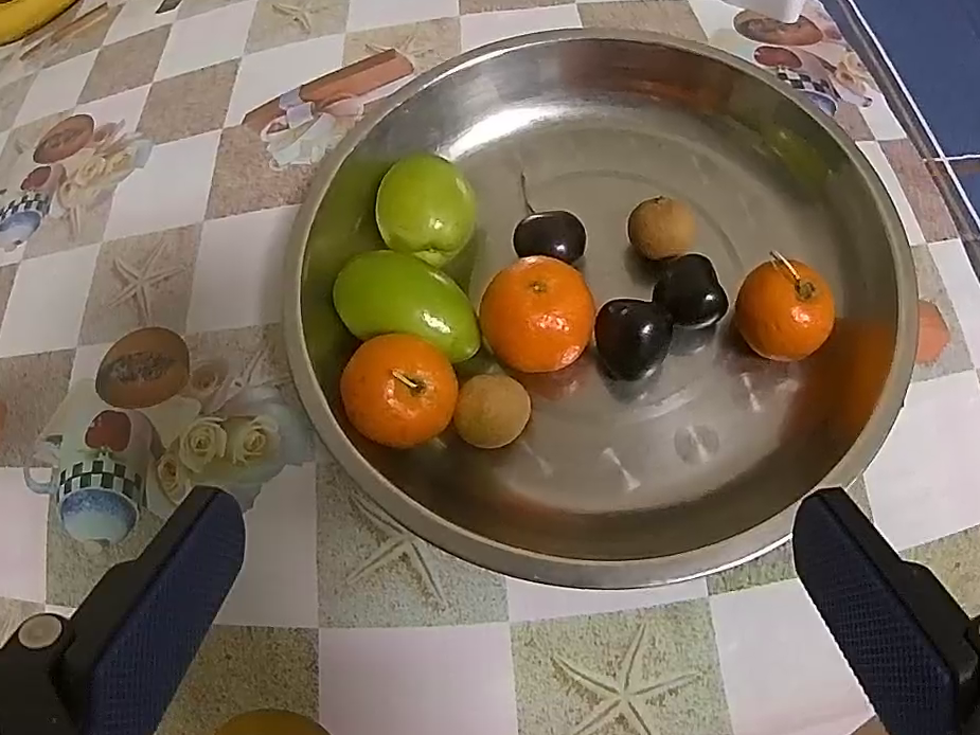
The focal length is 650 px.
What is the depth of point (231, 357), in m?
0.256
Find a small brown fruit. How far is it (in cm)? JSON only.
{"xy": [491, 417], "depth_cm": 21.4}
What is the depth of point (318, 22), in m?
0.356
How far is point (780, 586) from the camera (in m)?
0.192
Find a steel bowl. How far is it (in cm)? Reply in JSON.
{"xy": [678, 474], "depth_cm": 21.7}
